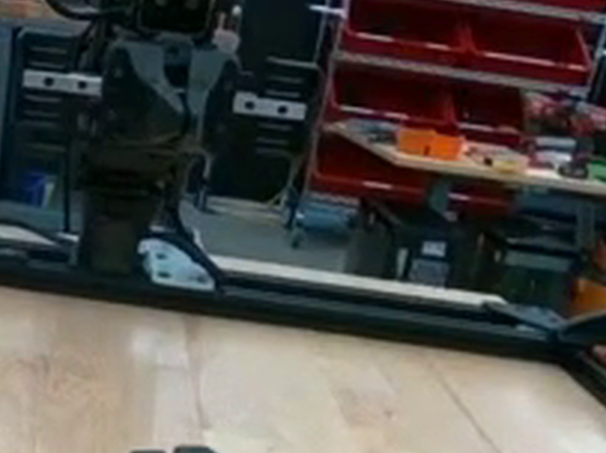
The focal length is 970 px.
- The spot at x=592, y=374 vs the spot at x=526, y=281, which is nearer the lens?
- The spot at x=592, y=374.
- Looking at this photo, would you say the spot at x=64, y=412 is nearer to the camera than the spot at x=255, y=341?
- Yes.
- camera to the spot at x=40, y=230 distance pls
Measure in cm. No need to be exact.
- 78 centimetres.
